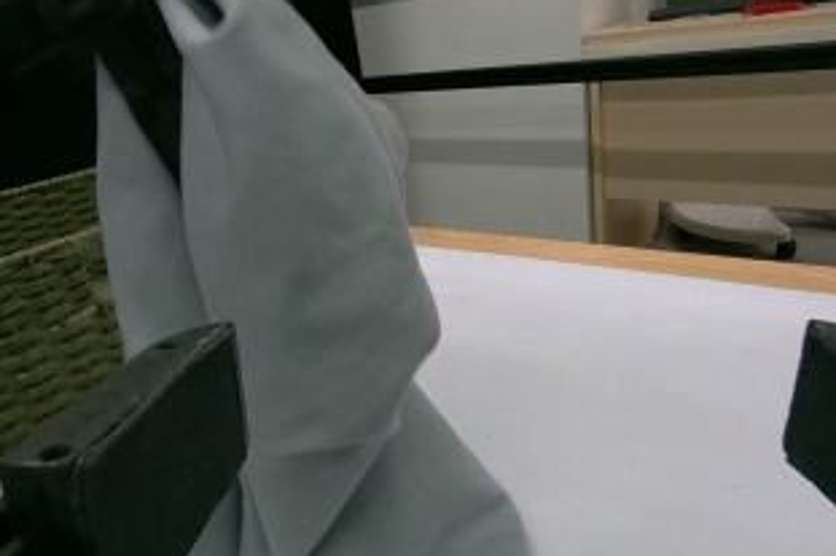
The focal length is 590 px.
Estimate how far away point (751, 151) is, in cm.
137.3
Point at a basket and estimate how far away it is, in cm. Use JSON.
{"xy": [4, 326], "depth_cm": 35.2}
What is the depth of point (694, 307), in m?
0.427
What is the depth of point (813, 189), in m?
1.339
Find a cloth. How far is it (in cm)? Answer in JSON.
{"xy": [267, 245], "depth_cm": 16.3}
